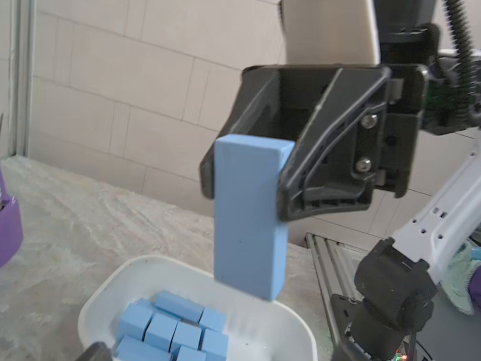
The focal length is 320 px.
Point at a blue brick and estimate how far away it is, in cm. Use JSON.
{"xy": [249, 227], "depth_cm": 13.3}
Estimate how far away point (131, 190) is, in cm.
69.5
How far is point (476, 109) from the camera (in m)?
0.264
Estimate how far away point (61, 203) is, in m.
0.583
